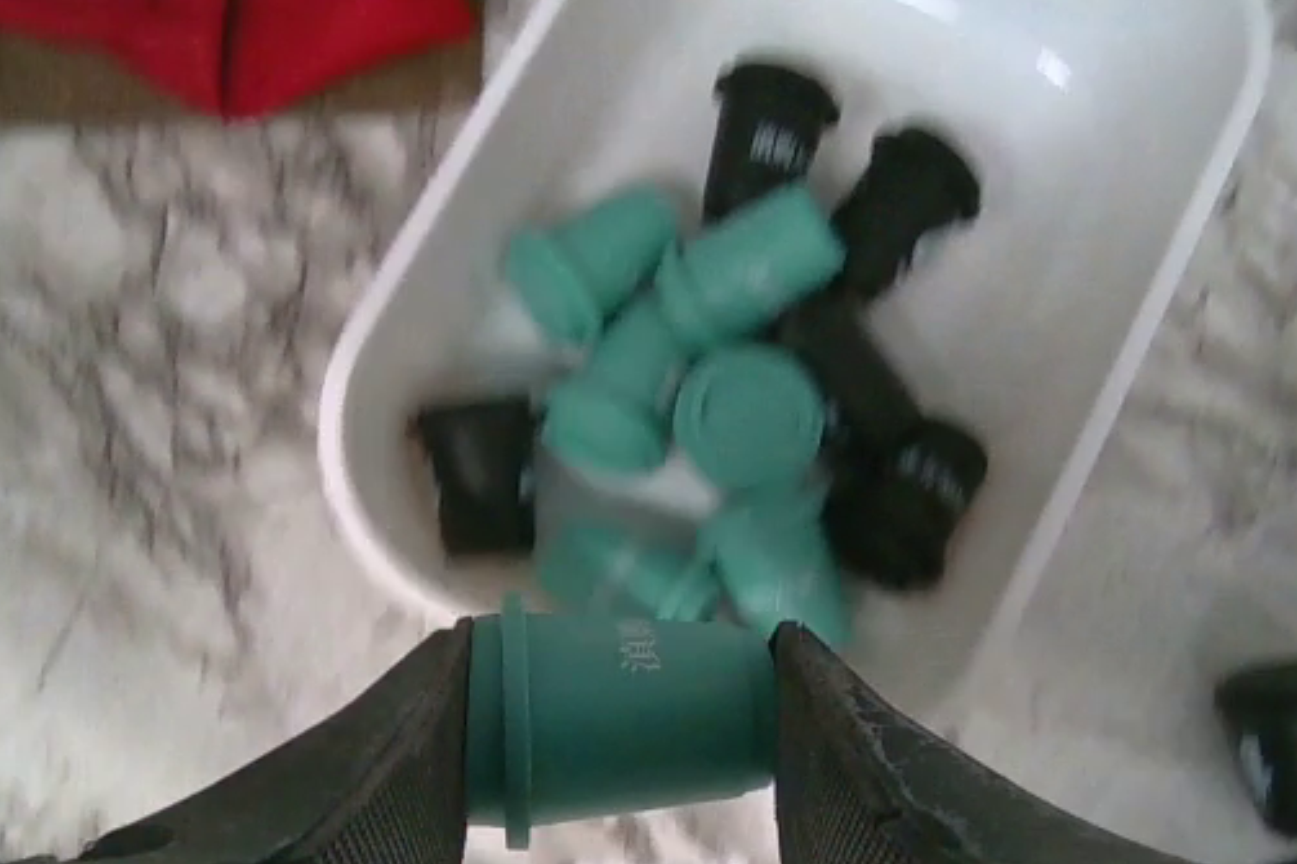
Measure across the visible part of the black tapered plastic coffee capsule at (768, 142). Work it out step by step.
Physical size ≈ 2.7 cm
Endpoints: (715, 137), (815, 147)
Apparent size = √((815 - 715)² + (147 - 137)²) = 100 px
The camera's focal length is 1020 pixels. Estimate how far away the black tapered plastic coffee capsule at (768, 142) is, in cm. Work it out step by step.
Distance = focal length · physical size / apparent size = 1020 · 2.7 / 100 = 27.5 cm
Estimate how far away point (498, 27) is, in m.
0.31
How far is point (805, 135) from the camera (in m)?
0.27
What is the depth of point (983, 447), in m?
0.27
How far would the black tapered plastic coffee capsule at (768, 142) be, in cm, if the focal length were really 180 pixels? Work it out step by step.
Distance = focal length · physical size / apparent size = 180 · 2.7 / 100 = 4.9 cm
